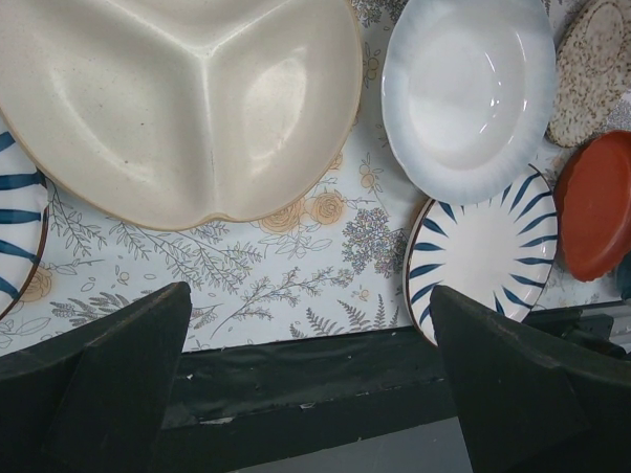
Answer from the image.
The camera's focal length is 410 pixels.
Of the two, point (532, 354) and point (348, 23), which is closest to the camera?
point (532, 354)

the depth at point (193, 161)?
approximately 255 millimetres

Which one is deeper in the image, point (492, 183) or point (599, 374)?
point (492, 183)

camera to point (88, 153) distance pls
approximately 232 millimetres

please estimate depth for point (546, 453)
approximately 76 millimetres

